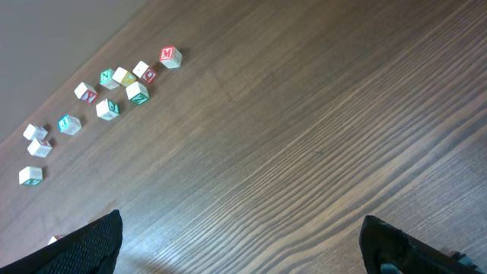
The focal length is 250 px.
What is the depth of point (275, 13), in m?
0.47
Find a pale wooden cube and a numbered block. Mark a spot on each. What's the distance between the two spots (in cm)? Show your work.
Pale wooden cube: at (31, 177), depth ~ 52.5 cm
Numbered block: at (171, 57), depth ~ 48.2 cm
Difference across the image ~ 39.8 cm
Depth difference = 52.5 - 48.2 = 4.3 cm
Distance = sqrt(difference across the image**2 + depth difference**2) = sqrt(39.8**2 + 4.3**2) = 40.0 cm
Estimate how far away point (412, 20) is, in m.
0.38
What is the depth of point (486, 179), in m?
0.30
